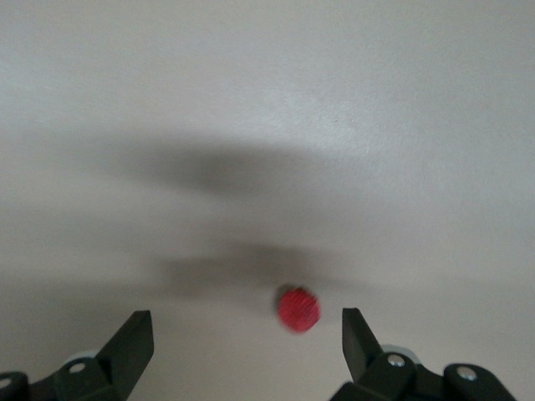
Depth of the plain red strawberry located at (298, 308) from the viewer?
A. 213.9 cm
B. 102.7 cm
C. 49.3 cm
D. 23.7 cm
D.
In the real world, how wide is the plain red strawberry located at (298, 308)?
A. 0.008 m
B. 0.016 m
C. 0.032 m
C.
